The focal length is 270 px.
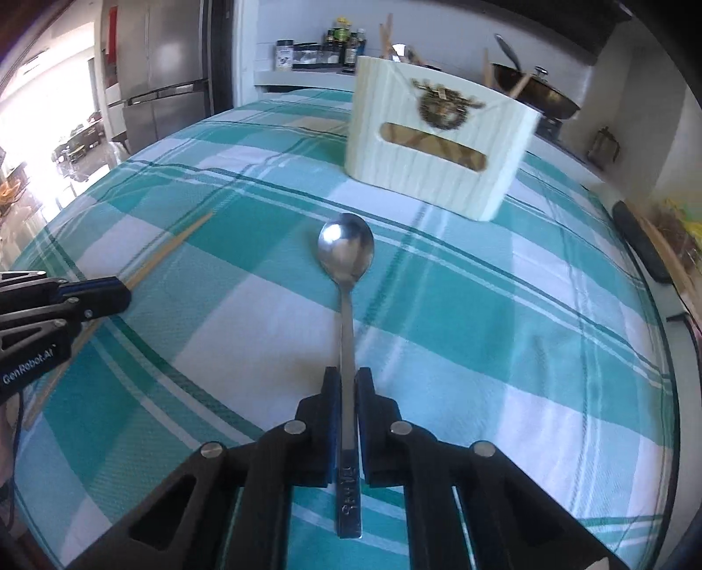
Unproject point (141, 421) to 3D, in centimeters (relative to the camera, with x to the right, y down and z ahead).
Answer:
(-10.4, 6.0, 9.8)

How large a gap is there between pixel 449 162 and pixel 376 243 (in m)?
0.10

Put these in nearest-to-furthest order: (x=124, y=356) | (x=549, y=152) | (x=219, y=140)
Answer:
(x=124, y=356)
(x=219, y=140)
(x=549, y=152)

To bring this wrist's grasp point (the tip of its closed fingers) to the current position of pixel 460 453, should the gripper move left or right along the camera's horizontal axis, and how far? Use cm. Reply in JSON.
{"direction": "right", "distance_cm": 3.3}

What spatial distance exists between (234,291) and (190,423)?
0.08m

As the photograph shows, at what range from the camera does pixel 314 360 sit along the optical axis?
0.13 m

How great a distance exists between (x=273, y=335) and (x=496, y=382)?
0.13 metres

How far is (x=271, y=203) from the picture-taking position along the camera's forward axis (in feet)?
0.69

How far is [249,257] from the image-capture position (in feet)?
0.56

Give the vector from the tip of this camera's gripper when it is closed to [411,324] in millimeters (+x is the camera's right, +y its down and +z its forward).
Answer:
(36, -24, 21)

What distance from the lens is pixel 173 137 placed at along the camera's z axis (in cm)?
32.1

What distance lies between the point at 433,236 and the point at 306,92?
2.030ft

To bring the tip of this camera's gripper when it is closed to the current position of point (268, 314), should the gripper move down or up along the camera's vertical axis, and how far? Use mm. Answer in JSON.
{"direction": "up", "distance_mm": 30}

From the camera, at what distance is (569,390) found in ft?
0.43

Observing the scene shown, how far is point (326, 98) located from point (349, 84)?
0.11 meters

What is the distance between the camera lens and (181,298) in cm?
14.5

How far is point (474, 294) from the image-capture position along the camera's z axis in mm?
170

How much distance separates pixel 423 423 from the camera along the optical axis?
0.383ft

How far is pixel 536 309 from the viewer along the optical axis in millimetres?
170

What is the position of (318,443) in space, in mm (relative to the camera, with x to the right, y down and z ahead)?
(-8, 42, 72)

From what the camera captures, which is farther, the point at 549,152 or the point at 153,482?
the point at 549,152

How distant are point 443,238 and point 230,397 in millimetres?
187

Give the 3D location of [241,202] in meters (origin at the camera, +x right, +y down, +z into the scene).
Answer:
(-0.089, -0.086, 0.206)

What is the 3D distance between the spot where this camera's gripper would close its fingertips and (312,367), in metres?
0.02

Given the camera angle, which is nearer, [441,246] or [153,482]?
[153,482]

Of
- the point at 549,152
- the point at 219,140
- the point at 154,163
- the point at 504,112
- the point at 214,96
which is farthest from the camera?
the point at 214,96
